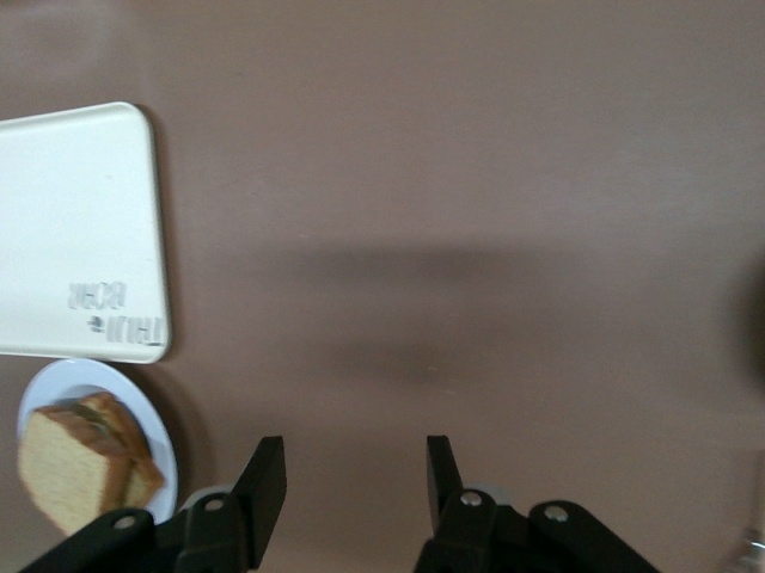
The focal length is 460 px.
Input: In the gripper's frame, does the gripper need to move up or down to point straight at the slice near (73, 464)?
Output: Down.
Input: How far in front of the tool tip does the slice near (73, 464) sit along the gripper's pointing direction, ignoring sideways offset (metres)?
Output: Roughly 0.269 m.
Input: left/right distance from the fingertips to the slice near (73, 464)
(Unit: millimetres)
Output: Left: 289 mm.
